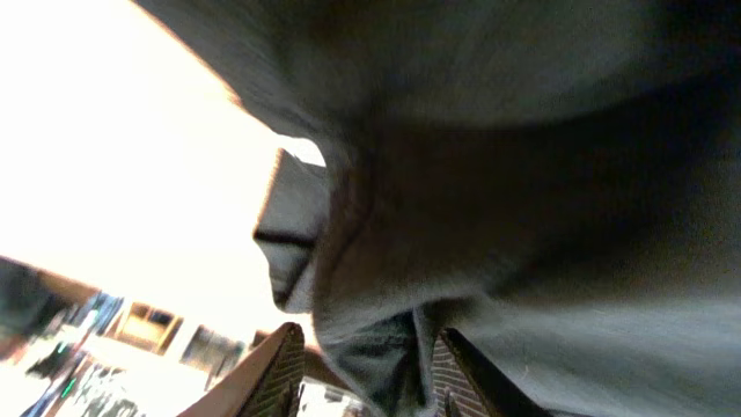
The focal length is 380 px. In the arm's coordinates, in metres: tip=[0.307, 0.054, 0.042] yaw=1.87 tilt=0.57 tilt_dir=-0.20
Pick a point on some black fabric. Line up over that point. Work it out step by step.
Black fabric: at (521, 123)
Going straight down, the gripper lands at: (413, 198)
Error right in the picture ≈ 0.023 m
Error up in the picture ≈ 0.039 m
Picture right, in the arm's axes = (cos(yaw), sin(yaw)) = (cos(1.87), sin(1.87)) = (-0.295, 0.956)
Picture up, in the arm's axes = (-sin(yaw), cos(yaw)) = (-0.956, -0.295)
Move = error right * picture right + error up * picture up = 0.023 * (-0.295, 0.956) + 0.039 * (-0.956, -0.295) = (-0.044, 0.010) m
New position = tip + move = (0.307, 0.054) + (-0.044, 0.010) = (0.263, 0.064) m
Distance to move = sqrt((-0.044)^2 + 0.010^2) = 0.045 m
Already lined up (within 0.02 m)? 0.045 >= 0.02, so no
